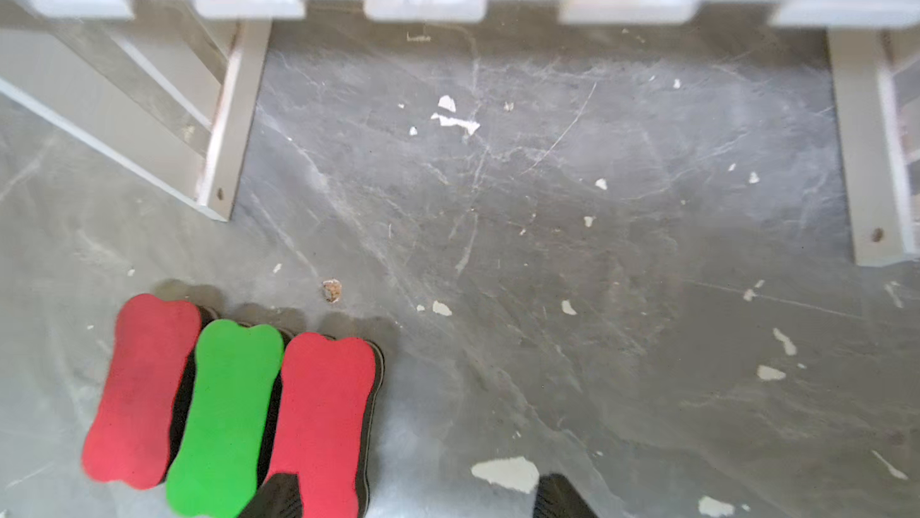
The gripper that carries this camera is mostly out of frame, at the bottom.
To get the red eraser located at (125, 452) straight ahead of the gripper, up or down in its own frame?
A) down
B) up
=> A
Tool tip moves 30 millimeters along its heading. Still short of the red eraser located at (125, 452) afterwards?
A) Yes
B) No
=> A
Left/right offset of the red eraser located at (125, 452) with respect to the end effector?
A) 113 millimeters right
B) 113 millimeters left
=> B
